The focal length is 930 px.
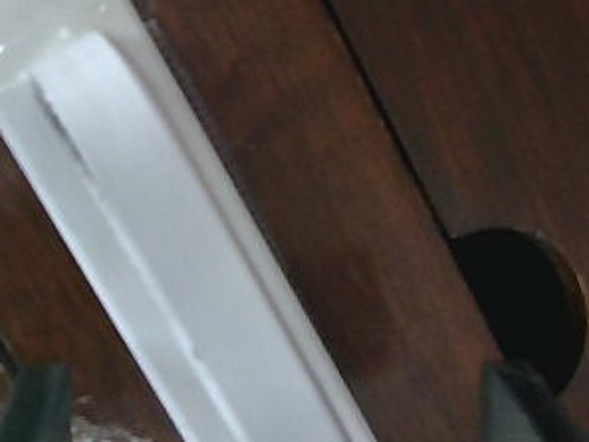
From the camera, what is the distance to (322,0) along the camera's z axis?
16.5 cm

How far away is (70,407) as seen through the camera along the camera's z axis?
15.3 cm

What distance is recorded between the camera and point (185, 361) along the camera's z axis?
138 millimetres

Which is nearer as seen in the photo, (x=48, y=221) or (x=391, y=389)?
(x=48, y=221)

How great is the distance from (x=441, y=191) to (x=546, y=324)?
0.113 ft

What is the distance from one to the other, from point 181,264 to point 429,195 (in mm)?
60

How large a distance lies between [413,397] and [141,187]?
0.253ft

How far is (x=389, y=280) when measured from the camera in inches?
6.90

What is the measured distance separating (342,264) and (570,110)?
0.053m

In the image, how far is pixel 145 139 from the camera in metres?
0.127

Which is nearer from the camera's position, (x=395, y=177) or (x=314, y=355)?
(x=314, y=355)

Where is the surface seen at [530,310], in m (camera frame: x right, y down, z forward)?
(0.045, 0.017, 0.185)

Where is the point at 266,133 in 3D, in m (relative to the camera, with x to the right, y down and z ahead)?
(-0.005, -0.016, 0.166)

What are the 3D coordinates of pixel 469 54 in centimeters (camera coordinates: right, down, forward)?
(3.2, -3.1, 17.3)

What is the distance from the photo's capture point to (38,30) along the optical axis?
0.144 metres

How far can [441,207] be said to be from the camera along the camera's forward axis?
17.7 centimetres

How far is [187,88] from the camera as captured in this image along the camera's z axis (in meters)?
0.160

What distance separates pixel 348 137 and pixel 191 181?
0.154ft

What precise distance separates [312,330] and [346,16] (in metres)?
0.056

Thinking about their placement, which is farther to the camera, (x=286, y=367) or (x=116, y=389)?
(x=116, y=389)

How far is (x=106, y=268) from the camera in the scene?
0.137 metres
